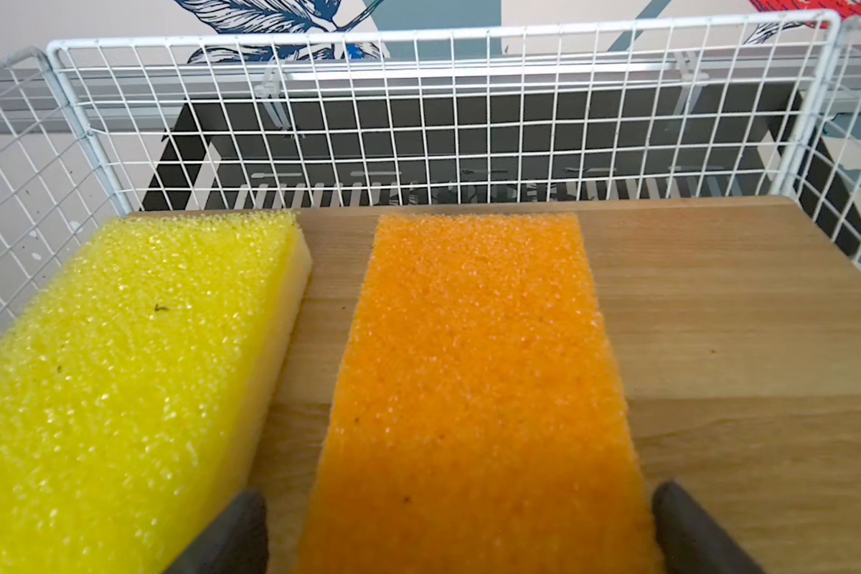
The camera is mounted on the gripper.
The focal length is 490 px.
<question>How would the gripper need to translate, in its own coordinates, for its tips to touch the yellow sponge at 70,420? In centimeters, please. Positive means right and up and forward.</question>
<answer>-8.6, +0.3, +1.9</answer>
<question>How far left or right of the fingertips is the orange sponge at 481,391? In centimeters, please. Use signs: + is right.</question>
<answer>+0.7</answer>
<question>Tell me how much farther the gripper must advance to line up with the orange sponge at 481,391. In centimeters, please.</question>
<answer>2.5</answer>
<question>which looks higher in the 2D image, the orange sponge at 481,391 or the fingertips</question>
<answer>the orange sponge at 481,391</answer>
